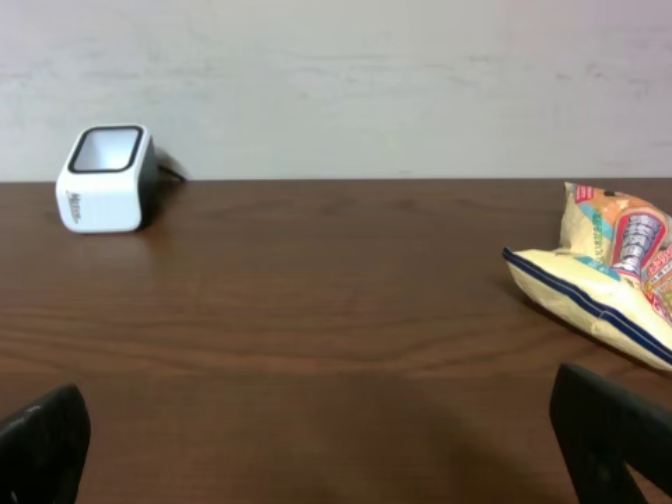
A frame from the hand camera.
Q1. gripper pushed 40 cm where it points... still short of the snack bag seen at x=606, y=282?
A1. no

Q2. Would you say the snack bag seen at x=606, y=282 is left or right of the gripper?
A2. right

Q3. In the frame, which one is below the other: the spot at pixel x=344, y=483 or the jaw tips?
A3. the spot at pixel x=344, y=483

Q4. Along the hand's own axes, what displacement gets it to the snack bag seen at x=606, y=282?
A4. 21.2 cm right, then 8.3 cm down, then 21.3 cm forward

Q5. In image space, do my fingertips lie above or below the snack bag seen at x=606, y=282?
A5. below

